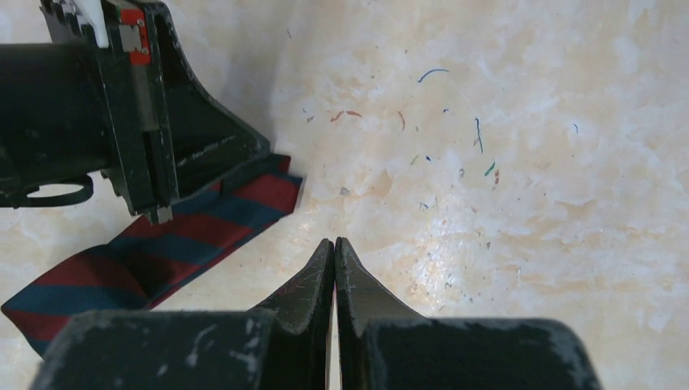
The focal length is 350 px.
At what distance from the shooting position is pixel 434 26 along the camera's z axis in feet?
0.794

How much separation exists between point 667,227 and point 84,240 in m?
0.435

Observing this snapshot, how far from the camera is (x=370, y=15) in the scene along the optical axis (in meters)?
0.244

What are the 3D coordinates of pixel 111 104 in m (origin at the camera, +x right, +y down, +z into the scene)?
(-0.091, -0.036, 0.136)

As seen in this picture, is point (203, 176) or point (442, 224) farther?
point (442, 224)

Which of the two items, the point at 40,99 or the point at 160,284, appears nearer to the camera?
the point at 40,99

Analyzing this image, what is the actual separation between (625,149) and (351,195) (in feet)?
0.635

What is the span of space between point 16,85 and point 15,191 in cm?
4.4

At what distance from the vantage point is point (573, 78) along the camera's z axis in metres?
0.239

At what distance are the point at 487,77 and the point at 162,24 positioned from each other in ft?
0.659

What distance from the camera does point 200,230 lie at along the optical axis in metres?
0.262

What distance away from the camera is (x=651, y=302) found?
0.821 feet

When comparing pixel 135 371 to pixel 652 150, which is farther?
pixel 652 150

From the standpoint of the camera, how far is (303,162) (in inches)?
10.14

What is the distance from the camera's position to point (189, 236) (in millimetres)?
263

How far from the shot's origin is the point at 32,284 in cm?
23.5

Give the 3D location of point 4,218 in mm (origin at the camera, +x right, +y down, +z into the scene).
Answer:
(-272, 17, 278)

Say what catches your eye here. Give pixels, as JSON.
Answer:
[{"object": "tie", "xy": [162, 252]}]
